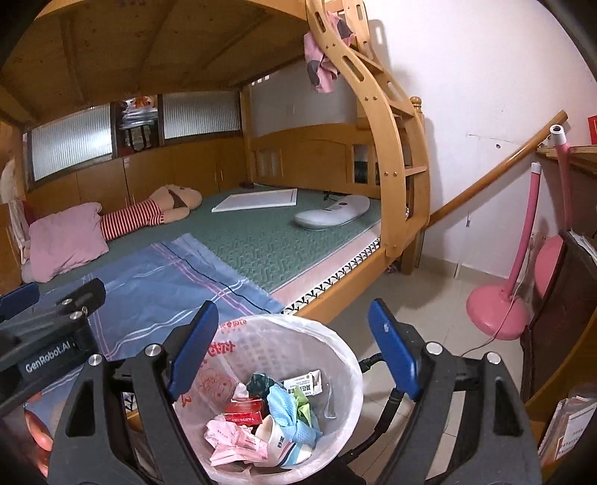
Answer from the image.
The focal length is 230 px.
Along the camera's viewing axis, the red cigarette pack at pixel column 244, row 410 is 27.8 centimeters out.
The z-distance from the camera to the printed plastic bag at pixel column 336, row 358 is 29.3 centimeters.
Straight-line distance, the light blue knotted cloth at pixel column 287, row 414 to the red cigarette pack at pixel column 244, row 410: 6.9 centimeters.
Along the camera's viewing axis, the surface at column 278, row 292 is 54.8 centimeters out.
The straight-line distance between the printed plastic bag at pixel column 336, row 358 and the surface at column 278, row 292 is 27.7 centimeters.
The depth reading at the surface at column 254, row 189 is 180.4 centimeters.
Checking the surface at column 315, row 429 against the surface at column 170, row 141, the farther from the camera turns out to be the surface at column 170, row 141.
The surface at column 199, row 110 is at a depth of 156.2 centimeters.
